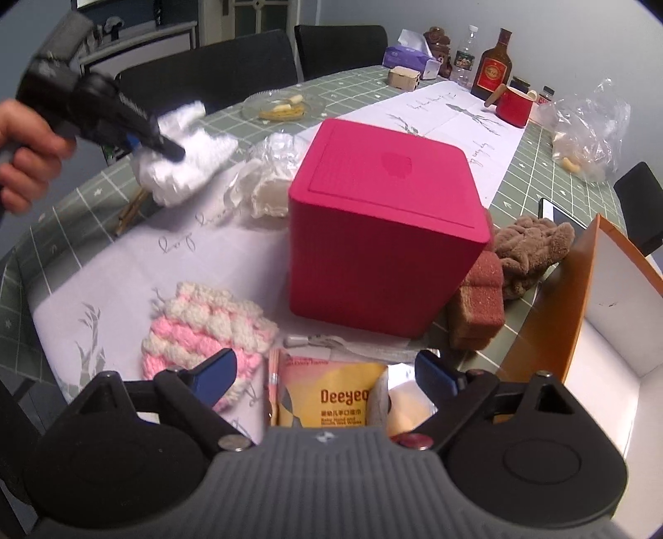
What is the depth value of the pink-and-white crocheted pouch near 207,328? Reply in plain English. Around 19.9 cm.
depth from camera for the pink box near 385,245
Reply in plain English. About 17.1 cm.
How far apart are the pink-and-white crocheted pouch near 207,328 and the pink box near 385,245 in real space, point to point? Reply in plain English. Roughly 12.8 cm.
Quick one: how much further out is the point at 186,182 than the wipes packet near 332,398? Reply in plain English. The gap is 8.2 cm.
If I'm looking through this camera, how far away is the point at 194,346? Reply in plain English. 19.8 cm from the camera.
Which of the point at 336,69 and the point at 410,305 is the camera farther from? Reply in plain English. Farther: the point at 336,69
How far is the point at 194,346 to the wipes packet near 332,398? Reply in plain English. They're about 10.0 cm apart.
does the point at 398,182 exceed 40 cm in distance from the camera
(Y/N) N.
